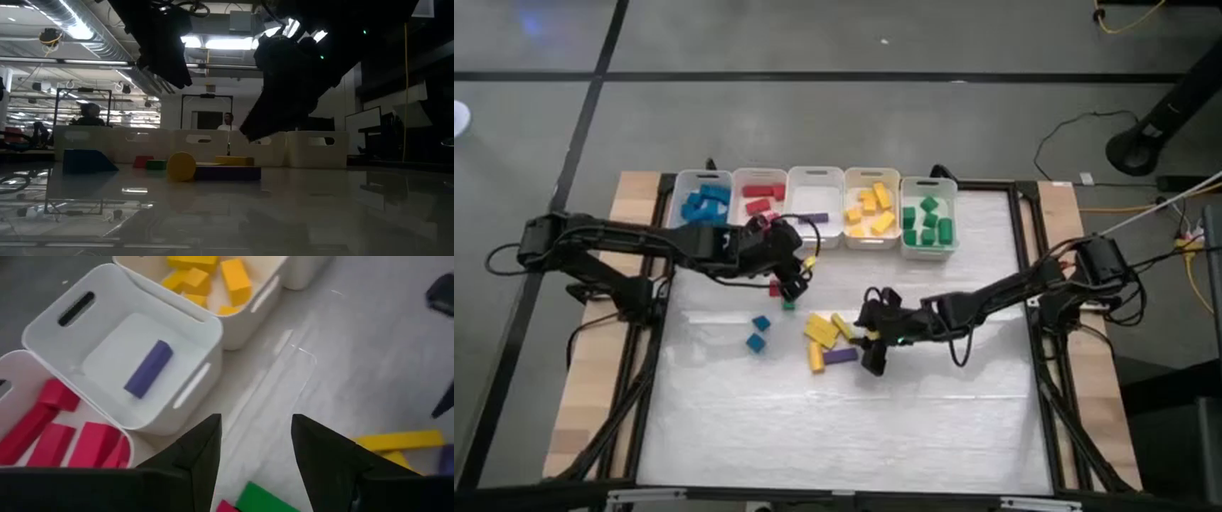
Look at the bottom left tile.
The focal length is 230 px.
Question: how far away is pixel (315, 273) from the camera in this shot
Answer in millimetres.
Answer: I'd say 323 millimetres.

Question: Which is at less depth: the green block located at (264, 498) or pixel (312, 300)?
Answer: The green block located at (264, 498) sits closer.

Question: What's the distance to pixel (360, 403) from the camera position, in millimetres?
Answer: Pixel (360, 403) sits about 264 millimetres away.

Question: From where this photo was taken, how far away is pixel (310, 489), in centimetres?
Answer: 8.4 centimetres.

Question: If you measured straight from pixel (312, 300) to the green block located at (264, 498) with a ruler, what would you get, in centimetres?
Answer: Close to 26.8 centimetres.

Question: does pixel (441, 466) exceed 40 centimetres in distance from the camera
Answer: no

